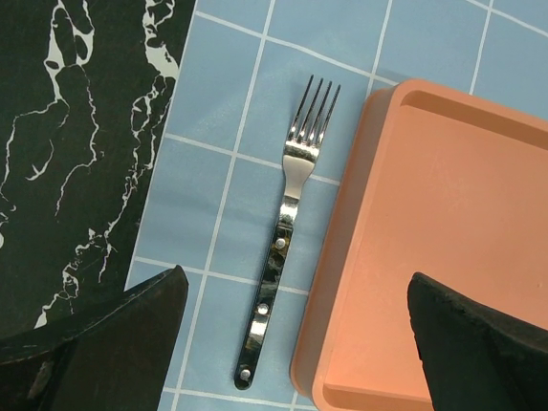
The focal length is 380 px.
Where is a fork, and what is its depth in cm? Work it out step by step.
Position in the image: (304, 138)
Edge pixels: (234, 377), (322, 80)
Span in pixels = √((322 - 234)² + (377 - 80)²) = 310 px
True span ≈ 21.3 cm
Depth = focal length × true span / span in pixels = 380 × 21.3 / 310 = 26.1 cm
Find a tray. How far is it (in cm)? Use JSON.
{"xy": [469, 191], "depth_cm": 27.6}
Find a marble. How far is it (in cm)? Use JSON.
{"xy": [88, 81], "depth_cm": 22.8}
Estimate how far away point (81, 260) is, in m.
0.233
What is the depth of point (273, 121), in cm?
25.5
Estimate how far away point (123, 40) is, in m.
0.232
